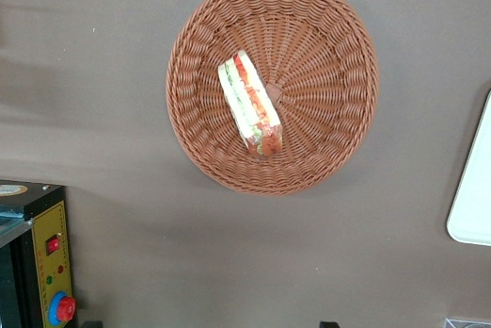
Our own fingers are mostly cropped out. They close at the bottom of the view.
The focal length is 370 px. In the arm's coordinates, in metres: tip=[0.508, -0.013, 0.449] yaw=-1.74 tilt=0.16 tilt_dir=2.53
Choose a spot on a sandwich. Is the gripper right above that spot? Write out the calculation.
Sandwich: at (250, 107)
Going straight down, the gripper lands at: (250, 160)
Offset right in the picture ~ 0.004 m
Offset up in the picture ~ 0.084 m
Picture right, in the arm's axes = (cos(yaw), sin(yaw)) = (cos(-1.74), sin(-1.74)) = (-0.168, -0.986)
Picture up, in the arm's axes = (-sin(yaw), cos(yaw)) = (0.986, -0.168)
Move = offset right * picture right + offset up * picture up = 0.004 * (-0.168, -0.986) + 0.084 * (0.986, -0.168) = (0.082, -0.018) m
Target = tip + move = (0.508, -0.013) + (0.082, -0.018) = (0.590, -0.031) m
Length of the move = sqrt(0.082**2 + (-0.018)**2) = 0.084 m
Lined up (within 0.02 m)? 0.084 >= 0.02, so no
